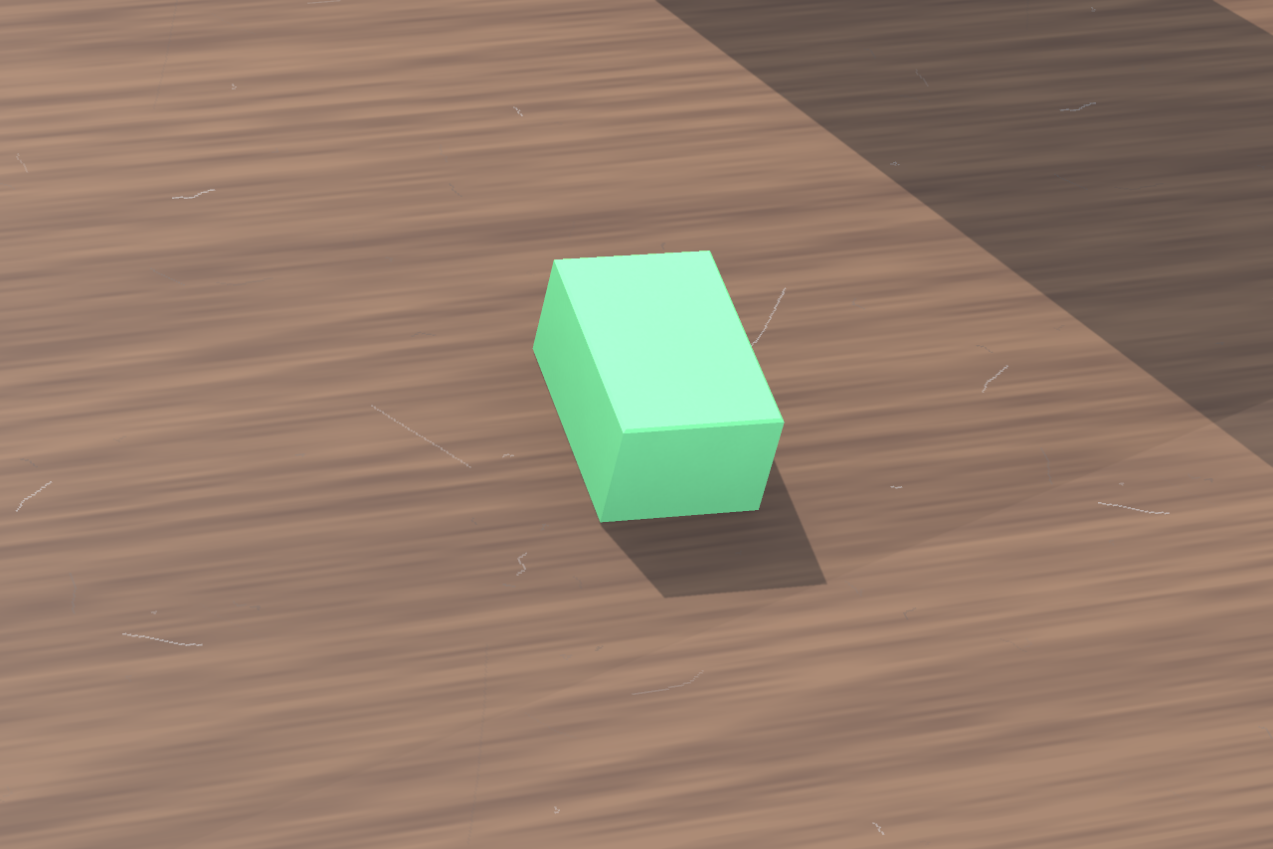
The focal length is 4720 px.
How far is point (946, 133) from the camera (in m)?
0.940
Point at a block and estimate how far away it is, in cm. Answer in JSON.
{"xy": [656, 386], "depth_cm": 83.5}
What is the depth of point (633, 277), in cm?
85.5
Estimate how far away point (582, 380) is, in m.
0.844
